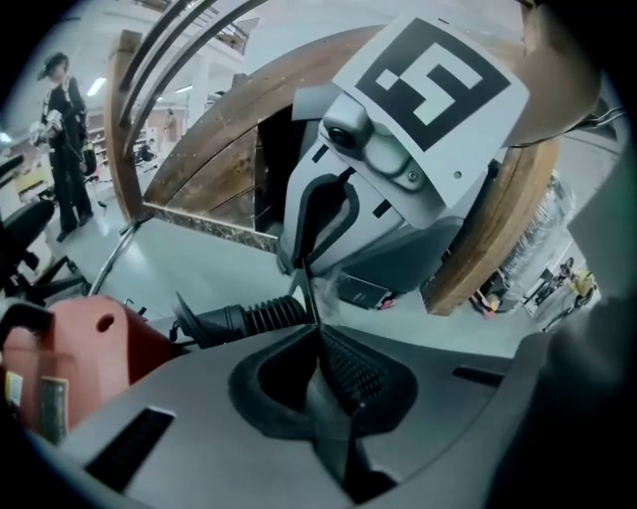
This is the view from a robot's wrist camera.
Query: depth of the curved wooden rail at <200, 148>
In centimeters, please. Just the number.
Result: 43.6
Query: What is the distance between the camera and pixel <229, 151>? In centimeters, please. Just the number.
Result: 44.1
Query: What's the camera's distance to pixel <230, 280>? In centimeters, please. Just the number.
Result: 52.9
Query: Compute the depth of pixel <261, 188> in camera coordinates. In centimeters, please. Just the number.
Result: 56.5
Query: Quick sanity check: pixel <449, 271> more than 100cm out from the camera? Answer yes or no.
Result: no
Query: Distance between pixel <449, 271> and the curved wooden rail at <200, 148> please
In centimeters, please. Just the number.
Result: 117.1
